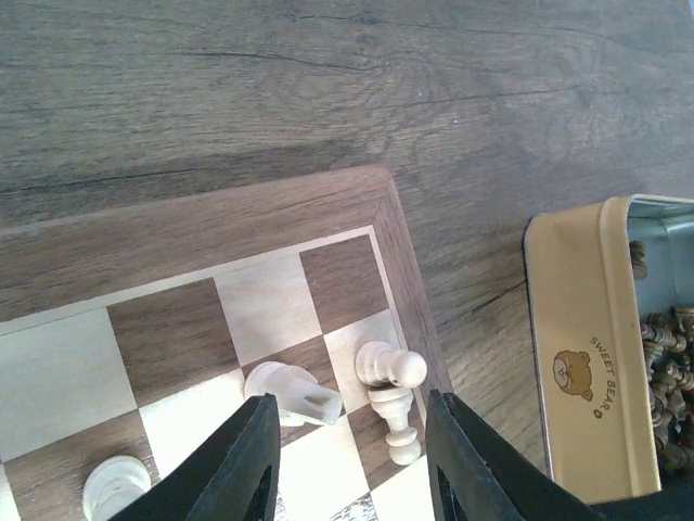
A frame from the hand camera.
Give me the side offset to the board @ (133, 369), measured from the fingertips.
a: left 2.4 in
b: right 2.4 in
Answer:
a
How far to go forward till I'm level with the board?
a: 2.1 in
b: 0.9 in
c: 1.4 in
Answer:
b
